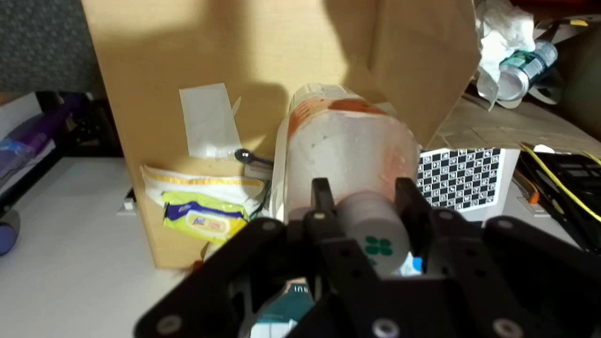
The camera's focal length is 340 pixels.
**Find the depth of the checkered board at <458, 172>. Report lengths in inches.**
31.1 inches.

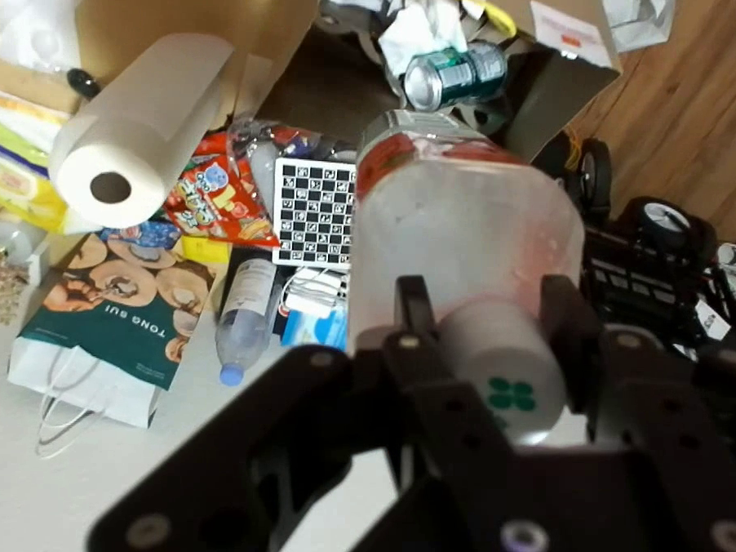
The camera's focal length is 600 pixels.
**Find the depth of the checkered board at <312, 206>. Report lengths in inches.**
36.1 inches.

